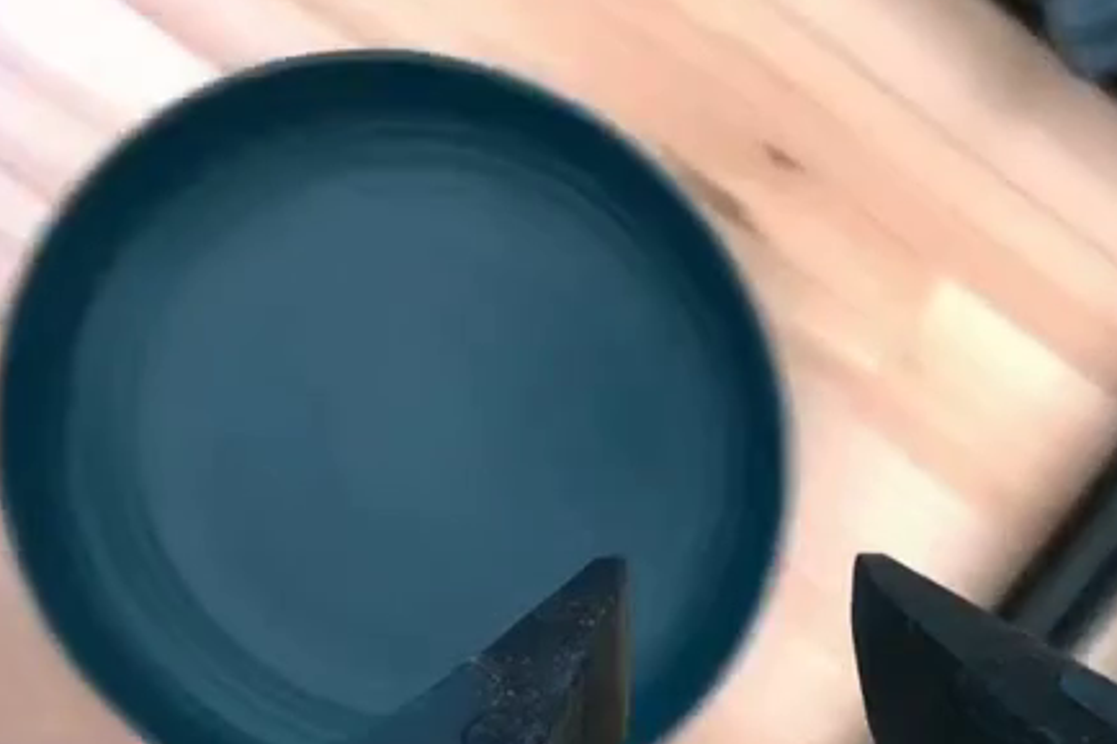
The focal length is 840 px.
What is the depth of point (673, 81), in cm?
22.8
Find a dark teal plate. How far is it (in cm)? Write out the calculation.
Position in the image: (387, 384)
Opposite edges: (0, 407), (778, 402)
Size in the image = √((778 - 0)² + (407 - 402)²) = 778 px
True size ≈ 19.7 cm
Distance = focal length × true size / size in the image = 840 × 19.7 / 778 = 21.3 cm
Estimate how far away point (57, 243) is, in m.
0.20
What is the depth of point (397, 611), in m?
0.24
